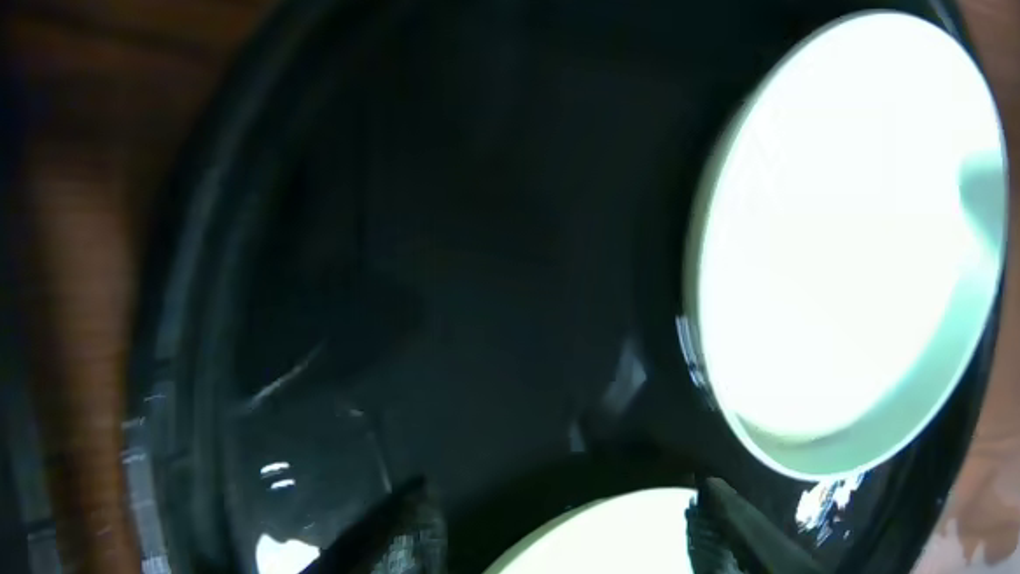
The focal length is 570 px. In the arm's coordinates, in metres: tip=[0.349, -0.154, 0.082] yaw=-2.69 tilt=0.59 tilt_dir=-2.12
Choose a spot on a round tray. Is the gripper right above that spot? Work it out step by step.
Round tray: pixel (410, 307)
Spot straight below the gripper: (418, 378)
Error right in the picture ≈ -0.002 m
Error up in the picture ≈ 0.022 m
Picture right, in the arm's axes = (cos(yaw), sin(yaw)) = (cos(-2.69), sin(-2.69)) = (-0.900, -0.436)
Picture up, in the arm's axes = (-sin(yaw), cos(yaw)) = (0.436, -0.900)
Move = error right * picture right + error up * picture up = -0.002 * (-0.900, -0.436) + 0.022 * (0.436, -0.900) = (0.011, -0.019) m
Target = tip + move = (0.349, -0.154) + (0.011, -0.019) = (0.360, -0.173) m
Length of the move = sqrt(0.011^2 + (-0.019)^2) = 0.022 m
Lined up (within 0.02 m)? 0.022 >= 0.02, so no
